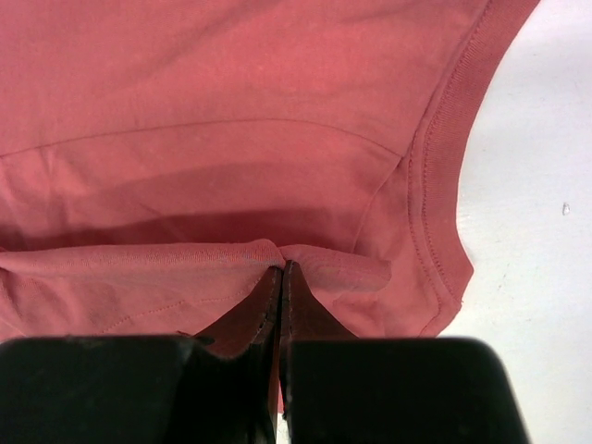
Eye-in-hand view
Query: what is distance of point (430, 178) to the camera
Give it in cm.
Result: 19.8 cm
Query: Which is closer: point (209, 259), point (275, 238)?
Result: Point (209, 259)
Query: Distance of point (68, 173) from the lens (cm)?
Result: 19.2 cm
